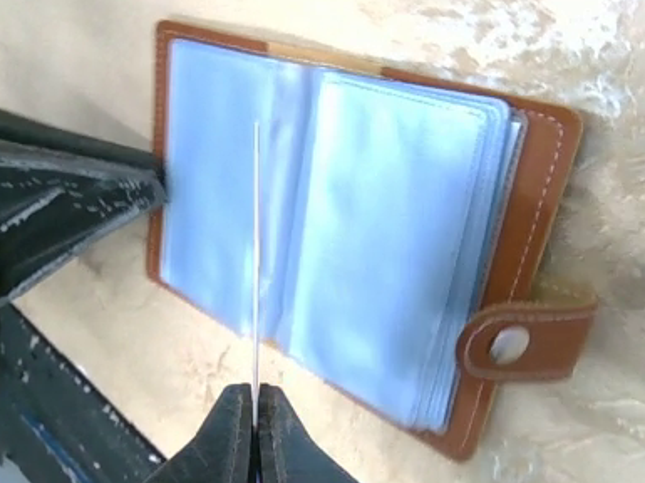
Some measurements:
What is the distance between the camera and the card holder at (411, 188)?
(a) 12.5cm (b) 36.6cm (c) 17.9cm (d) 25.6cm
(c) 17.9cm
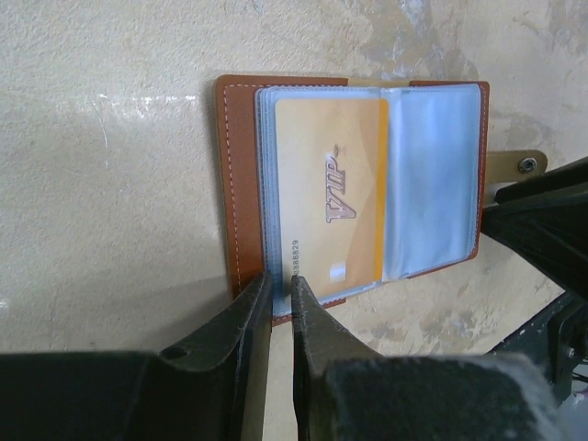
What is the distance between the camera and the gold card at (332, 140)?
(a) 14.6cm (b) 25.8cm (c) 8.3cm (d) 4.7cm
(a) 14.6cm
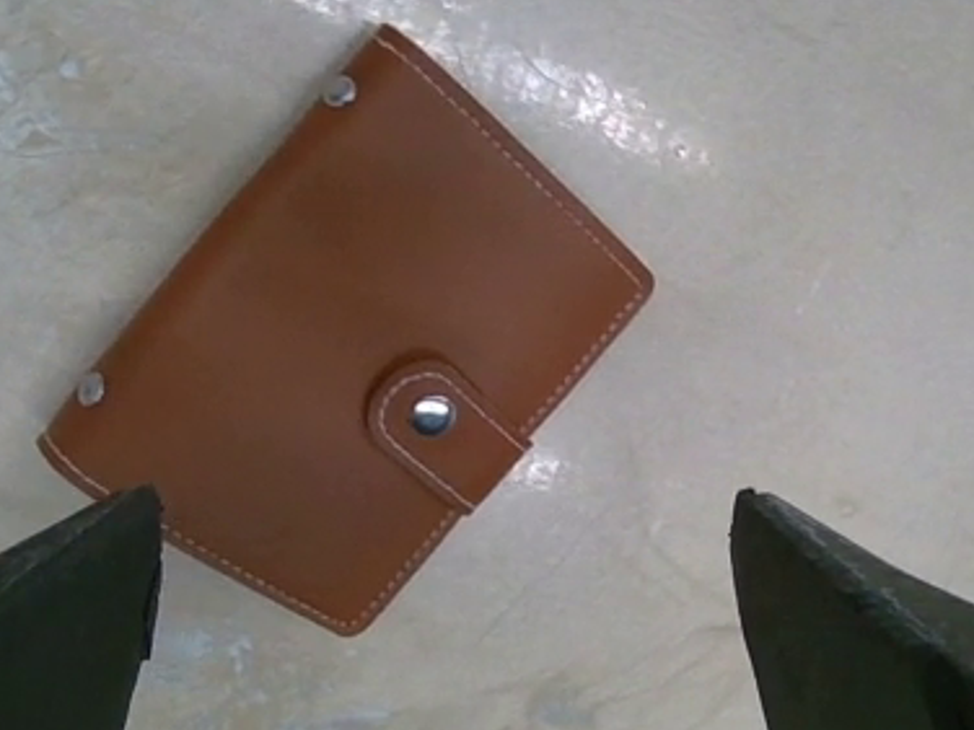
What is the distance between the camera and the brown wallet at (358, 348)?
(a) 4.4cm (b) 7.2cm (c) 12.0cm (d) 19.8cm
(d) 19.8cm
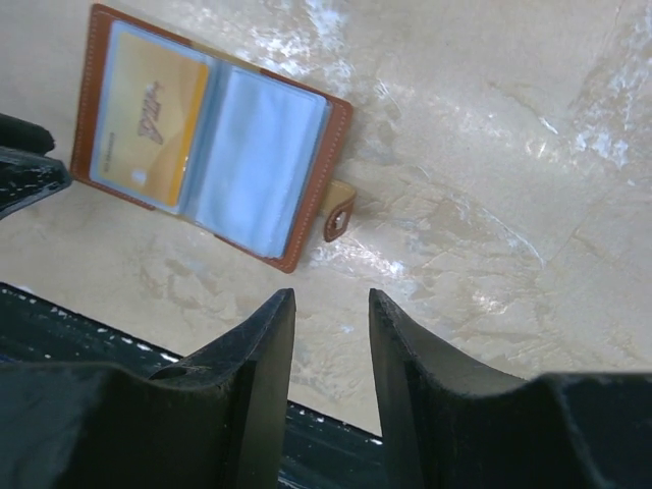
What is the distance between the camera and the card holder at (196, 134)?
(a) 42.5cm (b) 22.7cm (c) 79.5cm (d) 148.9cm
(b) 22.7cm
